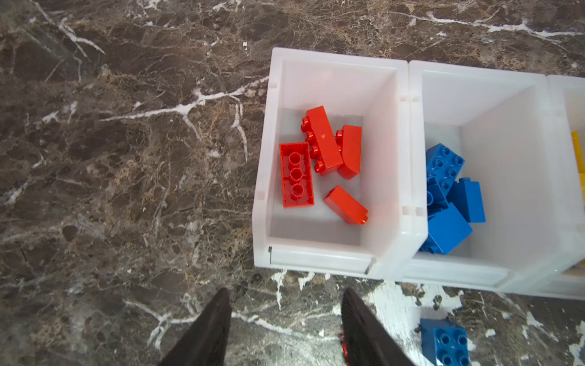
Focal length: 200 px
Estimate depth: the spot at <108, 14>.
It's roughly 28.1 cm from the lens.

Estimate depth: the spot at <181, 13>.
It's roughly 28.3 cm from the lens.

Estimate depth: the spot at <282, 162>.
It's roughly 21.8 cm from the lens.

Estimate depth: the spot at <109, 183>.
It's roughly 23.6 cm from the lens.

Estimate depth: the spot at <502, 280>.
It's roughly 18.4 cm from the lens.

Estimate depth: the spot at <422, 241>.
It's roughly 15.5 cm from the lens.

